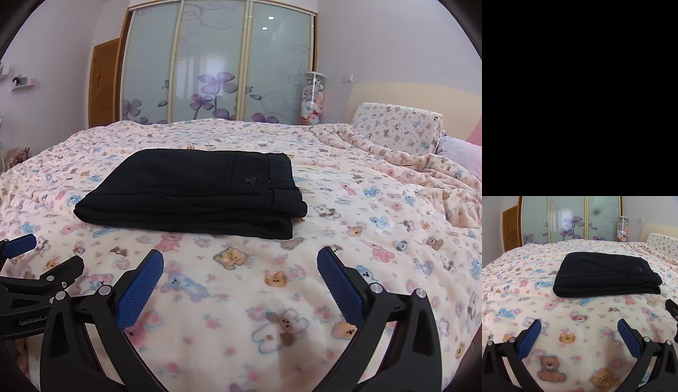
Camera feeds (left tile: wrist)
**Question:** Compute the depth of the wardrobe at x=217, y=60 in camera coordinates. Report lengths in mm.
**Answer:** That's 1719 mm.

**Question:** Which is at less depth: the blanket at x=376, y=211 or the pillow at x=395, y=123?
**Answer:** Closer: the blanket

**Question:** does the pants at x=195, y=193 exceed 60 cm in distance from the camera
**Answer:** No

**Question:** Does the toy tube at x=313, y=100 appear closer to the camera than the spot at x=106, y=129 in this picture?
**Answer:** No

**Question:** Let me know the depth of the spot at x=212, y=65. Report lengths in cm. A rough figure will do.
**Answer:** It's 174 cm away.

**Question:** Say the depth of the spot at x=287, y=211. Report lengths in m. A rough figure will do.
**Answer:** It's roughly 0.24 m from the lens.

